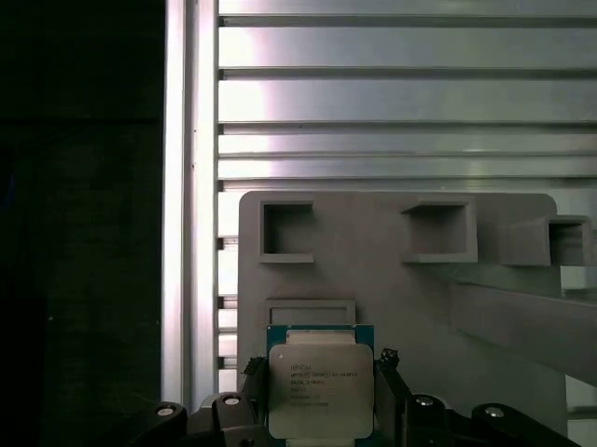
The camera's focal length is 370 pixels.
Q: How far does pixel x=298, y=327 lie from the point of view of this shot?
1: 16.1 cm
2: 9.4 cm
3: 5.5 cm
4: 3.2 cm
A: 1
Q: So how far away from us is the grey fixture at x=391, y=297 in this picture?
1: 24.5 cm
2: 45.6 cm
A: 1
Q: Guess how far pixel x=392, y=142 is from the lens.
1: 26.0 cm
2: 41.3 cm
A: 1
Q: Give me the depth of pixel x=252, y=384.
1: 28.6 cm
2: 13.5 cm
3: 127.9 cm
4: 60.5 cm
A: 2
